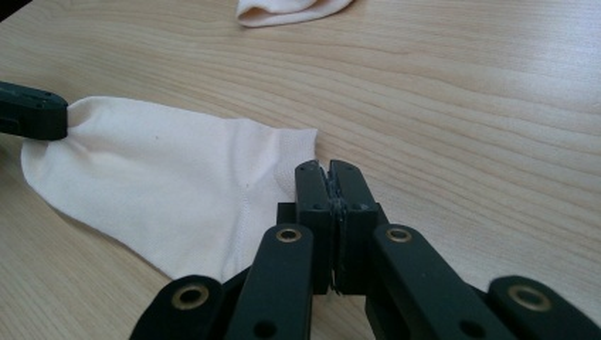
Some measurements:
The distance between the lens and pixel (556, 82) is 14.1 centimeters.
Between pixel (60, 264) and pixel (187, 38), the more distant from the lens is pixel (187, 38).
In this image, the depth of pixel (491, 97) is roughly 14.5 centimeters.
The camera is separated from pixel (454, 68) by 16.0 centimeters.
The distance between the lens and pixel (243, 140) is 15.0 centimeters.
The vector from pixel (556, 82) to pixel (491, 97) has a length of 2.9 centimeters.
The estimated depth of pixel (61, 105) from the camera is 17.6 centimeters.
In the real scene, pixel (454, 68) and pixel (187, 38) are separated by 19.4 centimeters, point to point.
